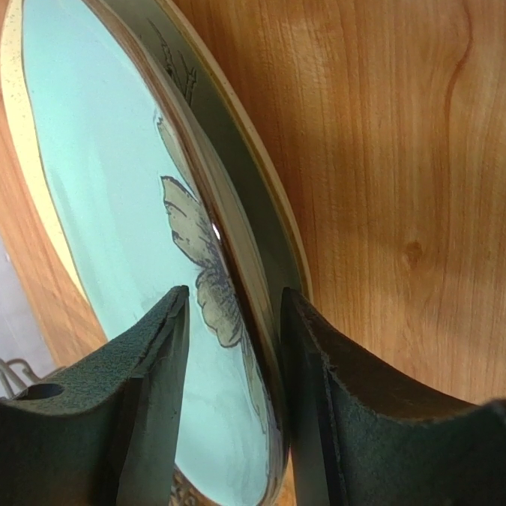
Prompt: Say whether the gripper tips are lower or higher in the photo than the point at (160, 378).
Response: higher

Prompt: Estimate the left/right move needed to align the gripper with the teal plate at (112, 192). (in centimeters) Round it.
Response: left: 5 centimeters

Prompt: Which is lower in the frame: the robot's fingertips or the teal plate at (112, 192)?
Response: the robot's fingertips

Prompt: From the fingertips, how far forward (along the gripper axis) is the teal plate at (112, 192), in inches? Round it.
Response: about 3 inches

